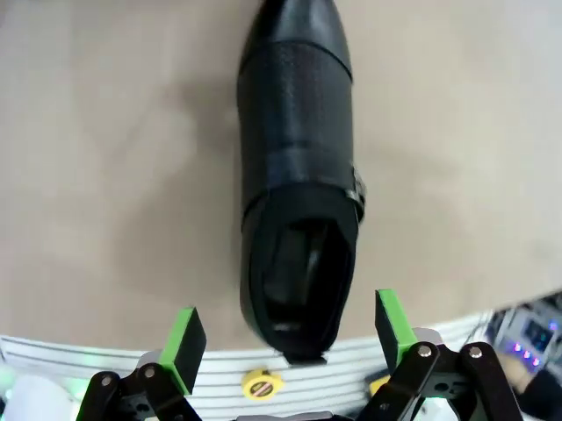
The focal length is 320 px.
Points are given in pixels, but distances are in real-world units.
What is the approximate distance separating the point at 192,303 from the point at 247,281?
11.3 centimetres

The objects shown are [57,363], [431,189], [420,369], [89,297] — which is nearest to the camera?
[420,369]

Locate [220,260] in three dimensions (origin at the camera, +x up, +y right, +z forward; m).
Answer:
(-0.038, -0.052, 0.262)

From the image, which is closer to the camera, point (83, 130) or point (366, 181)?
point (83, 130)

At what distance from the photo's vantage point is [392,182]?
285mm

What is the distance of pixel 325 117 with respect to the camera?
0.184 m

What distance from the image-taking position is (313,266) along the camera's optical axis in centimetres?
20.2

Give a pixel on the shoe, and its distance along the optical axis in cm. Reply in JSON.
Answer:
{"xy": [299, 185], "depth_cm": 16.5}

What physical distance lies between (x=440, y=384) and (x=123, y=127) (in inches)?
9.60

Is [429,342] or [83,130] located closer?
[429,342]

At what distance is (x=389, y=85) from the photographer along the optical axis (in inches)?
10.09

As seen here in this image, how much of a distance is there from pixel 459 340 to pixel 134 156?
2.381ft

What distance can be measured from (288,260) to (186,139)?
0.117 meters

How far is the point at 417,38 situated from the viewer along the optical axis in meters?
0.249

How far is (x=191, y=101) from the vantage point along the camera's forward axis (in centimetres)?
21.9

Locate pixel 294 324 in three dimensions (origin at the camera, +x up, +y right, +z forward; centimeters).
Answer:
(-7.3, 0.8, 20.7)

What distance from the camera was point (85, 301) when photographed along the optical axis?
0.238m

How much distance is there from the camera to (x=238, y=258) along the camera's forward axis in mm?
265
